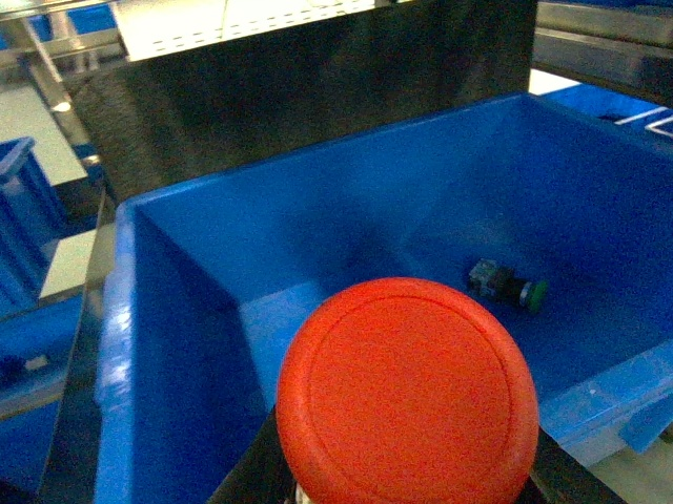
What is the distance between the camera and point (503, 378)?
0.065 m

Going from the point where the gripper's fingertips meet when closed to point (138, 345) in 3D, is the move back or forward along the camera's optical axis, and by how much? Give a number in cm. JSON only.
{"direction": "forward", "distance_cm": 16.8}

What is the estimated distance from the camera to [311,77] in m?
0.410

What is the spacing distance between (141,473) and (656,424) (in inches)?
12.67

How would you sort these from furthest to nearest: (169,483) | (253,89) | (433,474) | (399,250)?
(399,250) → (253,89) → (169,483) → (433,474)

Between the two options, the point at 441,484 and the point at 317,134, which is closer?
the point at 441,484

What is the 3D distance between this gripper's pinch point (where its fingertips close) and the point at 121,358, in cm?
21.2

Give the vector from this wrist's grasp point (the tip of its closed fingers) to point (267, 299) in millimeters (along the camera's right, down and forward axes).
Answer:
(-104, 24, 408)

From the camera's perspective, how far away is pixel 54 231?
756 mm

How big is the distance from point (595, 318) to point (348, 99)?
1.117ft

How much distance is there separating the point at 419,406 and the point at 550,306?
0.448 meters

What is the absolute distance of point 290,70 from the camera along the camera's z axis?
1.314 ft

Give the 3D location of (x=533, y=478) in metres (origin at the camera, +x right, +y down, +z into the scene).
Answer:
(0.027, 0.031, 0.061)

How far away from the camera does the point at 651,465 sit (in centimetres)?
34.0

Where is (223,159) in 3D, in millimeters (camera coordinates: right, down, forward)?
(-123, -101, 422)

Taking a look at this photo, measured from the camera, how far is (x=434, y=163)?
1.628ft

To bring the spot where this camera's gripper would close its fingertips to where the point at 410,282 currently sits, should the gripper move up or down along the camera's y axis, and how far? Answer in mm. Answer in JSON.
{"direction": "up", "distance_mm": 19}

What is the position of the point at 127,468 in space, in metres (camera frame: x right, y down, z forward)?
(-0.103, 0.098, 0.199)

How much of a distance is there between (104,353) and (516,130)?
0.477m

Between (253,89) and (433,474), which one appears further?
(253,89)

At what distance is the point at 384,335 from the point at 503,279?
1.370ft

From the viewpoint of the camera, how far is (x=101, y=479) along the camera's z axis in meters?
0.196

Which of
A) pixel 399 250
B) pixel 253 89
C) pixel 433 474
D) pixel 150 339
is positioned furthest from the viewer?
pixel 399 250

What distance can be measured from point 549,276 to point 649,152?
6.70 inches

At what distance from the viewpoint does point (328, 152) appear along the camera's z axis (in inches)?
17.24

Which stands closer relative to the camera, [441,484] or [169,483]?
[441,484]

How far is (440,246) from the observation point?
54.6cm
